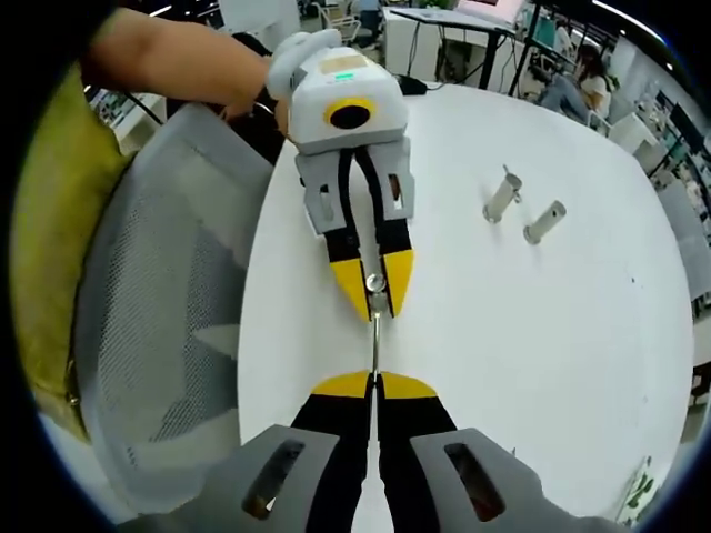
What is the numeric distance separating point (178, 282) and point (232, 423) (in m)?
0.170

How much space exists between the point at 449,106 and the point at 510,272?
0.336 m

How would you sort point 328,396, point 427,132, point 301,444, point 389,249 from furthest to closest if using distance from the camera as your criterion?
point 427,132 → point 389,249 → point 328,396 → point 301,444

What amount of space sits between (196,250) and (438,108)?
0.440 m

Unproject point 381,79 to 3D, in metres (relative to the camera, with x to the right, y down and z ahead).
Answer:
(0.007, -0.096, 0.090)

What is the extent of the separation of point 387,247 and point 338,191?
0.052 meters

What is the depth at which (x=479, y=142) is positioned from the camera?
0.303 m

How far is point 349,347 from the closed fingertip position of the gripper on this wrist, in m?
0.081

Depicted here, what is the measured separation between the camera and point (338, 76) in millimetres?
88

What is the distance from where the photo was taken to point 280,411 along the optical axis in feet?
0.592

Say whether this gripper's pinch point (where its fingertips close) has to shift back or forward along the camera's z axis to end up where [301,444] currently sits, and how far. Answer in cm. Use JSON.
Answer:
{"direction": "back", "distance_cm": 7.7}

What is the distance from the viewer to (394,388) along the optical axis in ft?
0.308

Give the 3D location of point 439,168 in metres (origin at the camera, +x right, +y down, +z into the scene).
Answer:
(0.094, -0.134, 0.281)

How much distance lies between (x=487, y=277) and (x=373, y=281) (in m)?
0.135

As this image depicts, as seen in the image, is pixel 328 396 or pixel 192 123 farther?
pixel 192 123

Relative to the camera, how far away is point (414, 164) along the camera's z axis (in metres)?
0.283

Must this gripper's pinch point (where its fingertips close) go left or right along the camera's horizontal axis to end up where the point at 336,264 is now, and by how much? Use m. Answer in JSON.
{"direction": "left", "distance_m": 0.026}

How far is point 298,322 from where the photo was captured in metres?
0.214

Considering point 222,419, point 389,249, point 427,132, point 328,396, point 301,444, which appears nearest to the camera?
point 301,444

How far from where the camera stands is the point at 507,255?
0.230m

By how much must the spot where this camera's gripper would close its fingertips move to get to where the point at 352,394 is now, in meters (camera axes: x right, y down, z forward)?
(-0.010, -0.014, -0.044)

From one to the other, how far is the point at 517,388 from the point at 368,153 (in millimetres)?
249

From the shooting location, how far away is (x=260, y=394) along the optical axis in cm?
18.6

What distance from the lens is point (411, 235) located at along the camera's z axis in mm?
243

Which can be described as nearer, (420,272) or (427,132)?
(420,272)

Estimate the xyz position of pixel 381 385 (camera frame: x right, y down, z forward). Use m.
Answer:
(0.006, 0.054, 0.099)

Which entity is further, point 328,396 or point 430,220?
point 430,220
